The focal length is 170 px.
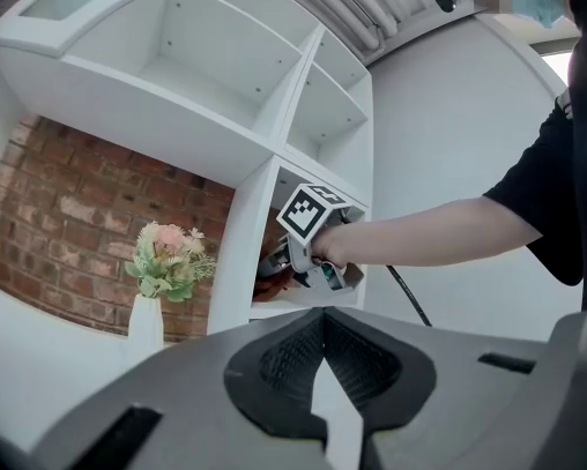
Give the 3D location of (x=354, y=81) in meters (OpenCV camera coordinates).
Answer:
(0.250, -0.689, 0.585)

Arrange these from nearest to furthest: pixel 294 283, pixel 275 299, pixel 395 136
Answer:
pixel 275 299 → pixel 294 283 → pixel 395 136

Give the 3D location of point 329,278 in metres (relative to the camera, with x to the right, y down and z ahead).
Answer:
(0.052, 0.065, 0.248)

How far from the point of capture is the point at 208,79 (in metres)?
0.419

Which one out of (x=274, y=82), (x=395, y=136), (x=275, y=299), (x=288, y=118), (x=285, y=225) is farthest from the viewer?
(x=395, y=136)

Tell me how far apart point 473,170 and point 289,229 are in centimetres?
76.0

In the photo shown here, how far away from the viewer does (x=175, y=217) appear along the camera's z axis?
0.451 m

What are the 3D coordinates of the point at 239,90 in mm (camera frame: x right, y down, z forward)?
(-194, -471, 471)

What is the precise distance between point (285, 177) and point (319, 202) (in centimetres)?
12.7

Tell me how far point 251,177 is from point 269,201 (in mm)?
124

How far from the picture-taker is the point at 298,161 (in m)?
0.304

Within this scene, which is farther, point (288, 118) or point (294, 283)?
point (294, 283)

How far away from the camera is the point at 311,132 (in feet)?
2.001

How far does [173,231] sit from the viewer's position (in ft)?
0.946

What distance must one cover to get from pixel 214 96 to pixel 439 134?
93.6cm

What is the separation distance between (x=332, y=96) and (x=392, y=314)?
828mm

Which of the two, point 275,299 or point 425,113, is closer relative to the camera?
point 275,299

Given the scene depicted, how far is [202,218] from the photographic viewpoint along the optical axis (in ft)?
1.622

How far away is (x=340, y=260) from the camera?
0.786ft

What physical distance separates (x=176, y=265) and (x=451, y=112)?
118.0 cm

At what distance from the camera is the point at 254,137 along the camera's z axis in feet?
0.848

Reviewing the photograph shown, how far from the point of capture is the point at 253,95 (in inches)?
19.10

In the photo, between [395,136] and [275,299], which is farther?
[395,136]
